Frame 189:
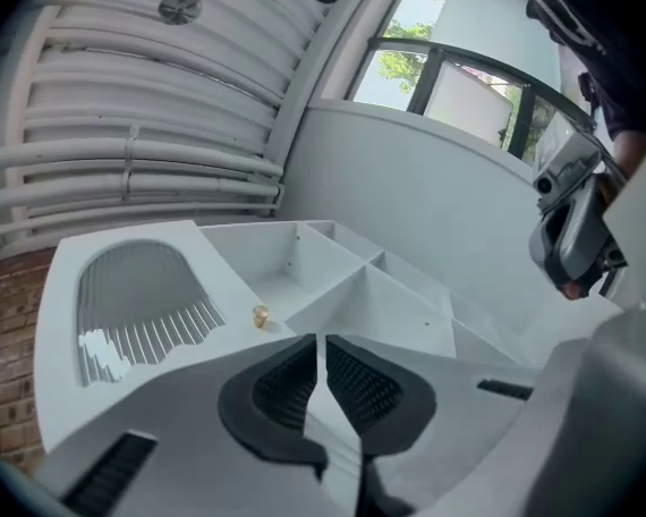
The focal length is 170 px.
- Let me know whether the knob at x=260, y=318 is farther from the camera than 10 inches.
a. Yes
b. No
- b.
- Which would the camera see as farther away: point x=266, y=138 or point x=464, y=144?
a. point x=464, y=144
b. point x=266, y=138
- b.
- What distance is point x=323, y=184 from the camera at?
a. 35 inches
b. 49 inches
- b.
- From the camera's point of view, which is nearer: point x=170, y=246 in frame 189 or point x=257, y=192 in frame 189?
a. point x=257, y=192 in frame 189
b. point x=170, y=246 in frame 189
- b.
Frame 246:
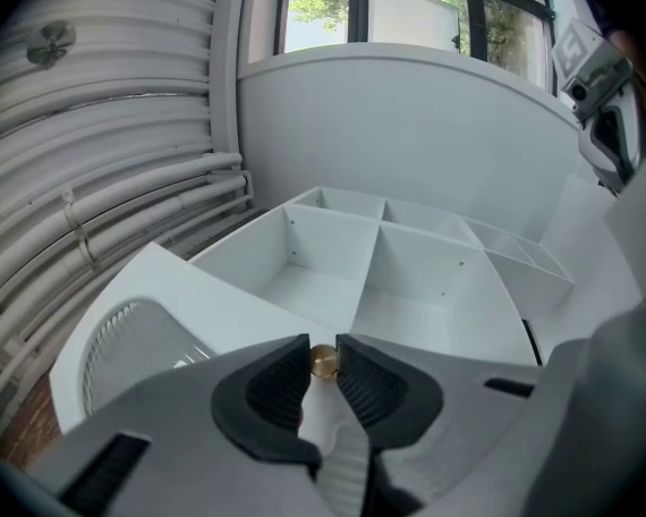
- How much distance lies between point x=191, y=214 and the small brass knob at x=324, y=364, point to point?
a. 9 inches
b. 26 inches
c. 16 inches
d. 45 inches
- d.
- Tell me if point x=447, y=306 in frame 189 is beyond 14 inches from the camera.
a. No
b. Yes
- b.
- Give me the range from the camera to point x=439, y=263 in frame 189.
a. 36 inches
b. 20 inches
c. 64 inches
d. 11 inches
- a.
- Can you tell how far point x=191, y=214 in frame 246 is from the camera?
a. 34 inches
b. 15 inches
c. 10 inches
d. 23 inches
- a.
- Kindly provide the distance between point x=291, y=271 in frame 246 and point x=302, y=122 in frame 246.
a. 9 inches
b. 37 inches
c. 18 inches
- b.
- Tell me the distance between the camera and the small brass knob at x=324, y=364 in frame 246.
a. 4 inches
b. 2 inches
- a.
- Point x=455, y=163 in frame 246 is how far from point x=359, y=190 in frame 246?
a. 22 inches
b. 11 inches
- a.
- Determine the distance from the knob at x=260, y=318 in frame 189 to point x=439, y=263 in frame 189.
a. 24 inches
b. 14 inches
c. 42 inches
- c.
